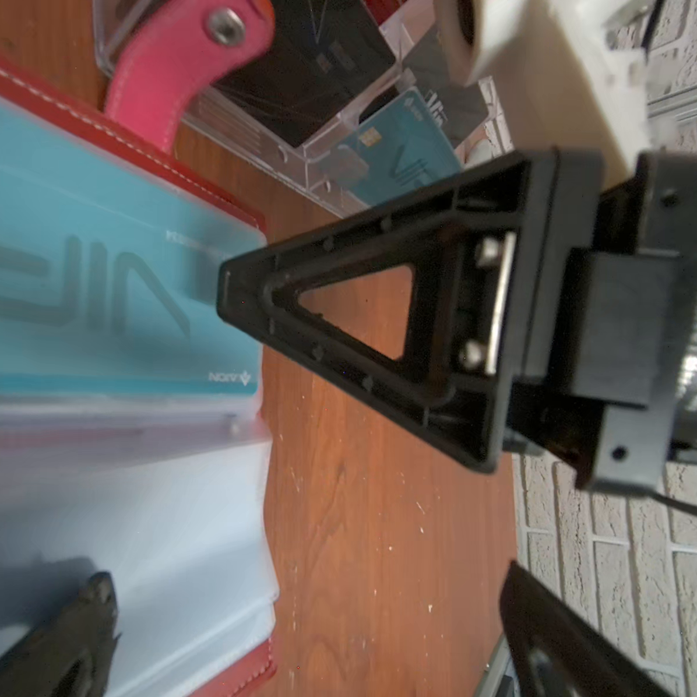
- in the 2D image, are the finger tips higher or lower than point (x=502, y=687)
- The finger tips are higher in the 2D image.
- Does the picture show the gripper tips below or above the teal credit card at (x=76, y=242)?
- In the picture, the gripper tips are below the teal credit card at (x=76, y=242).
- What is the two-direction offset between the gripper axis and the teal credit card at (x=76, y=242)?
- The in-plane displacement from the gripper axis to the teal credit card at (x=76, y=242) amounts to 2 inches to the left and 3 inches up.
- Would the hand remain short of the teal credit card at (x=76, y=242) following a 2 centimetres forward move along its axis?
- Yes
